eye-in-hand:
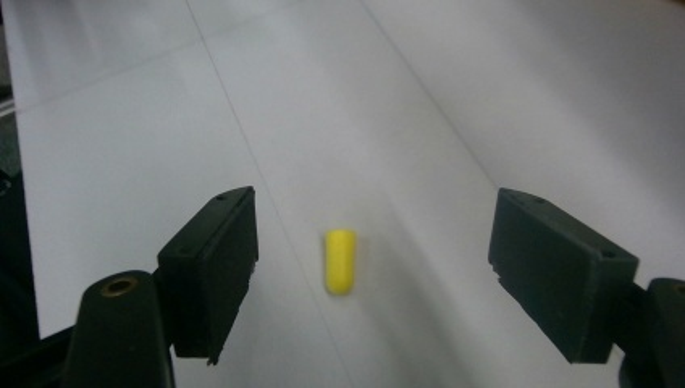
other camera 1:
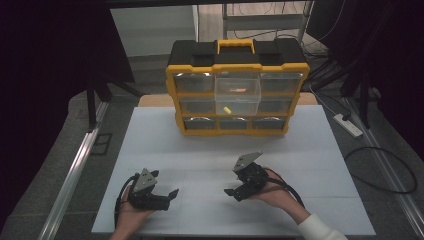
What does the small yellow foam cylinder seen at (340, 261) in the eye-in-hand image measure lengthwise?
2.4 cm.

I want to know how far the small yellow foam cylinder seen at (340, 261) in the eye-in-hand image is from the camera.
13.7 cm.

